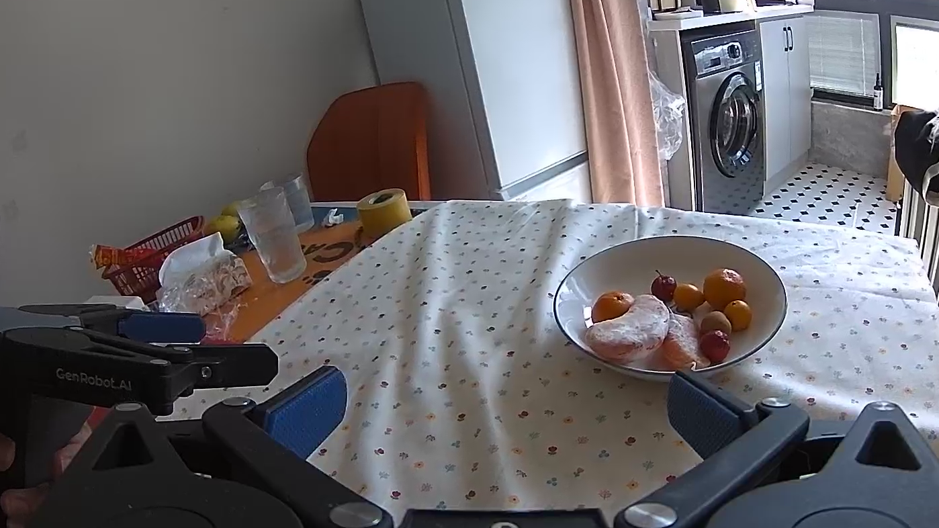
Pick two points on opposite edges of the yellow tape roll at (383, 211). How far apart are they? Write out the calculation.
True size ≈ 7.6 cm
Edge pixels: (361, 221), (408, 205)
Apparent size = √((408 - 361)² + (221 - 205)²) = 50 px
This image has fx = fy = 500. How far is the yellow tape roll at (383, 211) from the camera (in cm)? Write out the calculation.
Distance from the camera = focal length · true size / apparent size = 500 · 7.6 / 50 = 76.0 cm
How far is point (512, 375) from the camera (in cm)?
42.2
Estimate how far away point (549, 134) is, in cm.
132.6
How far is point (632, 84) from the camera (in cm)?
136.6
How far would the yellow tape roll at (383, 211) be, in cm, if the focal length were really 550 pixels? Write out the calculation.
Distance from the camera = focal length · true size / apparent size = 550 · 7.6 / 50 = 83.6 cm
